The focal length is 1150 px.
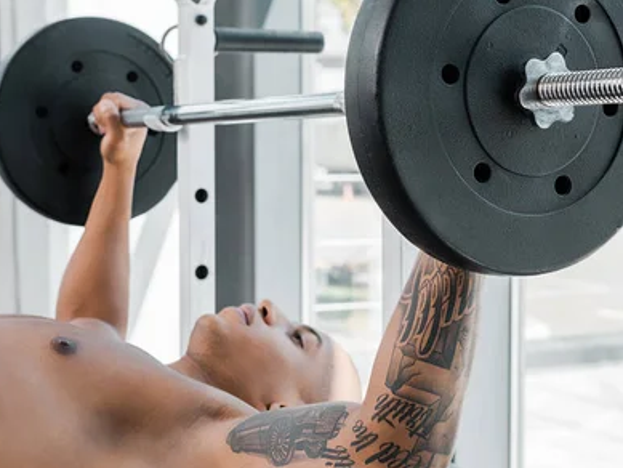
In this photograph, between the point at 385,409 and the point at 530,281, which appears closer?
the point at 385,409

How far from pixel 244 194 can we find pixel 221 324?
3.24ft

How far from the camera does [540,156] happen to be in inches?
40.2

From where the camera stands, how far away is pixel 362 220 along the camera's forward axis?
2.90m

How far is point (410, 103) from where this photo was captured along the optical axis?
95 centimetres

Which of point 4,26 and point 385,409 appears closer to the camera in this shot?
point 385,409

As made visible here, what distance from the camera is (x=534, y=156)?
3.34ft

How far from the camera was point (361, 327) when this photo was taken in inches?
117

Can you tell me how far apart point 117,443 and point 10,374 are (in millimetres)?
167

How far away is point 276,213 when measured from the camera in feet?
9.10

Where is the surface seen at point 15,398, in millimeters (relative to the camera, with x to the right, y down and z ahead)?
(-356, 197, 1399)

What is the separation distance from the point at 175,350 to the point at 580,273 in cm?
106

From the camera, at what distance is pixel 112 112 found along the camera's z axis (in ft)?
6.99

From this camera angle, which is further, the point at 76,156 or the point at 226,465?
the point at 76,156

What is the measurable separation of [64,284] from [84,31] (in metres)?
0.54

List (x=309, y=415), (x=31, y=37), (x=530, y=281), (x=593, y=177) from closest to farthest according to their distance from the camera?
(x=593, y=177)
(x=309, y=415)
(x=31, y=37)
(x=530, y=281)

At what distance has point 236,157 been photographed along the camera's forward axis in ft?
9.05

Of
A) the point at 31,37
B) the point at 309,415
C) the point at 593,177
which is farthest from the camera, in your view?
the point at 31,37

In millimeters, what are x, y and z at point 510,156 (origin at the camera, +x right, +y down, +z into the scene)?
(174, -68, 1007)

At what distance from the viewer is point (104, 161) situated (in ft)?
7.01

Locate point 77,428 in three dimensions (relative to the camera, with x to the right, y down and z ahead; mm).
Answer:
(-276, 230, 1376)

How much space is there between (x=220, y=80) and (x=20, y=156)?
2.18 feet

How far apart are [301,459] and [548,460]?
5.33 ft
